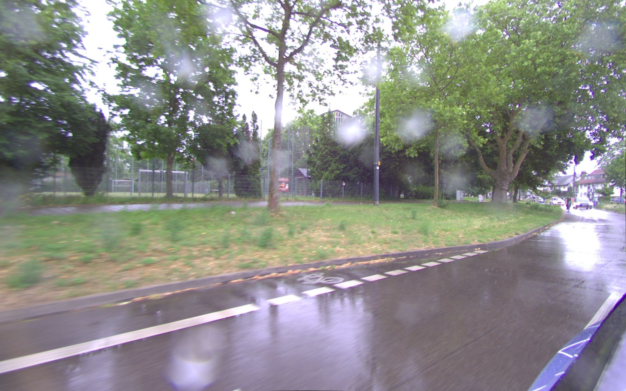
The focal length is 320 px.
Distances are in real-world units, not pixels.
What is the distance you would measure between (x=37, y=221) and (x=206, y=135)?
972 cm

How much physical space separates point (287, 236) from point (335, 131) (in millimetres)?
18560

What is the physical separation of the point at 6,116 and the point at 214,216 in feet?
27.0

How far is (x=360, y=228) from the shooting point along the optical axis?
1026 cm

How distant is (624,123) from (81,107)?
3285cm

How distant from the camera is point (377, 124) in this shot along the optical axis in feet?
58.1

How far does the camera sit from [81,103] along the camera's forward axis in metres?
13.2

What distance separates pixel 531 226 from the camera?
1477cm

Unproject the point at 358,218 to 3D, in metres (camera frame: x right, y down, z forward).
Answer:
(1.91, 0.99, 12.35)

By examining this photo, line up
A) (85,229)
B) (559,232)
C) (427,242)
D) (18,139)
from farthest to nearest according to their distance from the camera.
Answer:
1. (559,232)
2. (18,139)
3. (427,242)
4. (85,229)

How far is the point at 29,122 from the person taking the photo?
11922mm

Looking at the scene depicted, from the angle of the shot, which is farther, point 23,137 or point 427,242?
point 23,137

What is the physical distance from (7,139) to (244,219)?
946 cm

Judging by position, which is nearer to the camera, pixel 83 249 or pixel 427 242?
pixel 83 249

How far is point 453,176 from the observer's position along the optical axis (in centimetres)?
4577

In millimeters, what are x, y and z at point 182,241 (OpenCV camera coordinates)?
(-2687, 1026, 6870)

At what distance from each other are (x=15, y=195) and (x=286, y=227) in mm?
11685

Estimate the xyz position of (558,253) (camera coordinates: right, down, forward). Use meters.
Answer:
(6.71, 1.59, 8.72)

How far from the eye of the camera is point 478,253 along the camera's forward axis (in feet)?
32.9

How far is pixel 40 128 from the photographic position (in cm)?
1198

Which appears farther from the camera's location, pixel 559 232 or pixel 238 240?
pixel 559 232

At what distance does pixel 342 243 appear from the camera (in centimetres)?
834

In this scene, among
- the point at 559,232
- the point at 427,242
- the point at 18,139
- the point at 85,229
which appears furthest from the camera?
the point at 559,232
